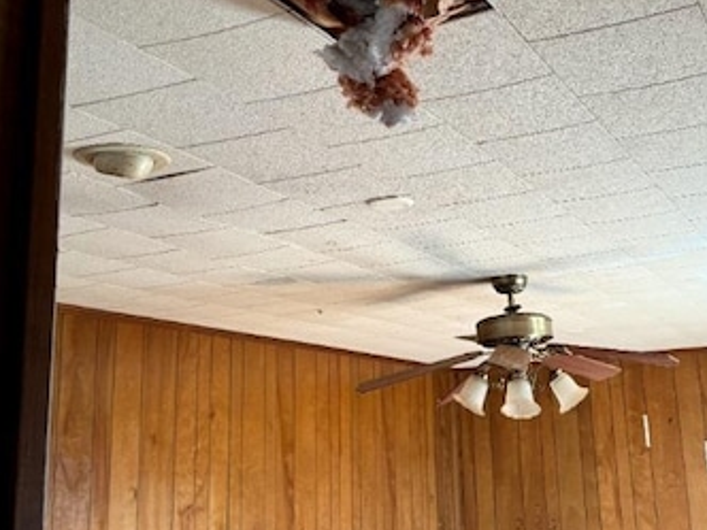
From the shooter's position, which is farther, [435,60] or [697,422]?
[697,422]

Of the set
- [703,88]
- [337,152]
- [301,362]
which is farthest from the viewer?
[301,362]

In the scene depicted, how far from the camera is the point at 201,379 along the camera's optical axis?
15.3 ft

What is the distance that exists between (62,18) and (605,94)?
1444mm

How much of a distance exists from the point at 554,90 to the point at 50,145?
4.64 feet

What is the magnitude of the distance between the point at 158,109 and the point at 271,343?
3.24 meters

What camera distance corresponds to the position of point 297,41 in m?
1.69

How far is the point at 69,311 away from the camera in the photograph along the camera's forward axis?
4051 mm

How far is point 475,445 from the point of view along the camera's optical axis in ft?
22.8

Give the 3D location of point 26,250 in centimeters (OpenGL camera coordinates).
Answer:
(-20, 1, -63)

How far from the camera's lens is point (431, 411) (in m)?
6.81

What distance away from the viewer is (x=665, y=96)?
1921 mm

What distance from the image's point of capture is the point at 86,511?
4004mm

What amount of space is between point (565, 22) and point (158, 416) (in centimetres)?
326

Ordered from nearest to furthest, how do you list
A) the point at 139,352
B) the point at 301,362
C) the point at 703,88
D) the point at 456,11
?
the point at 456,11, the point at 703,88, the point at 139,352, the point at 301,362

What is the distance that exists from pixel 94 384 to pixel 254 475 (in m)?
1.16

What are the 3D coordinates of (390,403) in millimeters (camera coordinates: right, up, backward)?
(254, -910, -6307)

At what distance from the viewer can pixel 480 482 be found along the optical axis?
6.89m

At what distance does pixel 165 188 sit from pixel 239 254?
29.7 inches

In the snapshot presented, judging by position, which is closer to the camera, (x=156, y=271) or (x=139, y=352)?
(x=156, y=271)

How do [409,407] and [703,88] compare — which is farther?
[409,407]

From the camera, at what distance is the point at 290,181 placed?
8.22 feet

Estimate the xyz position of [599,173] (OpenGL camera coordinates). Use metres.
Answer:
(0.65, 0.24, -2.45)
